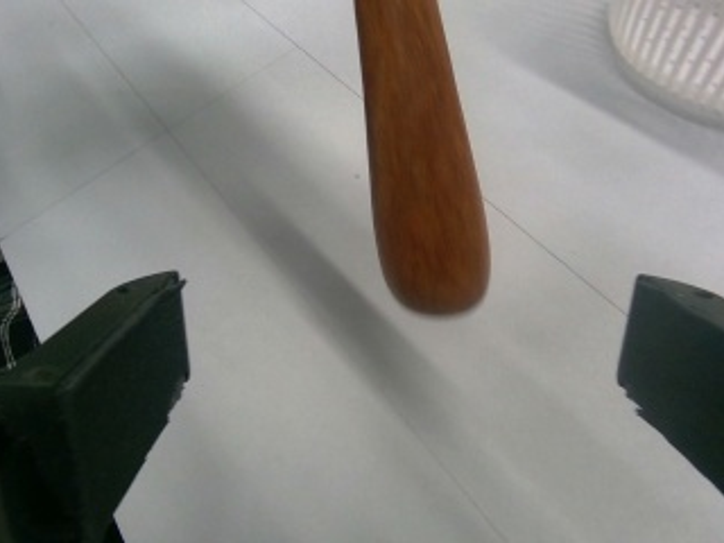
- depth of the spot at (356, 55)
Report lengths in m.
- Approximately 0.284 metres.
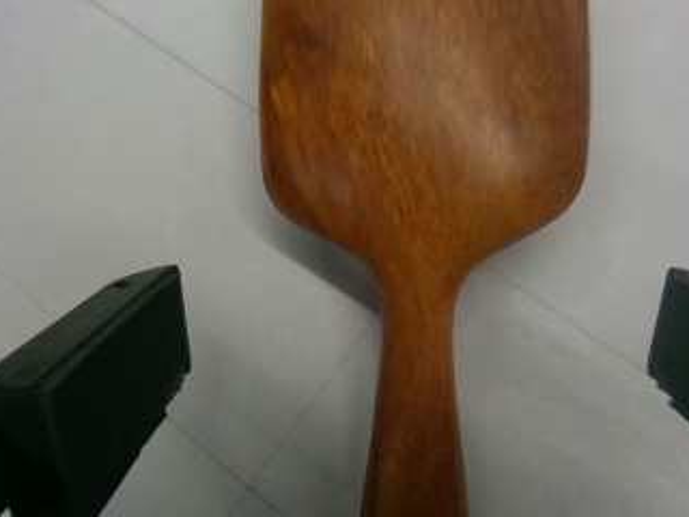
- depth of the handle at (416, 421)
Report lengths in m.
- Approximately 0.094 metres.
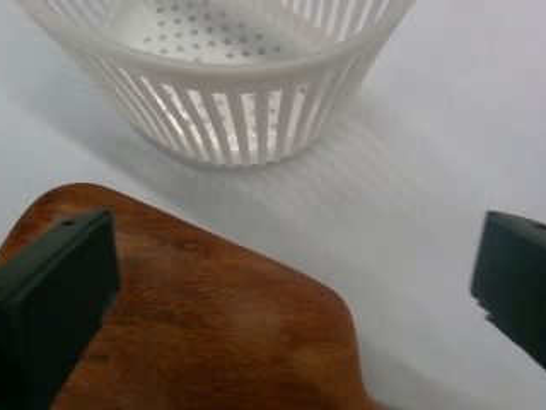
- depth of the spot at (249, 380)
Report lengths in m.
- Approximately 0.118 metres.
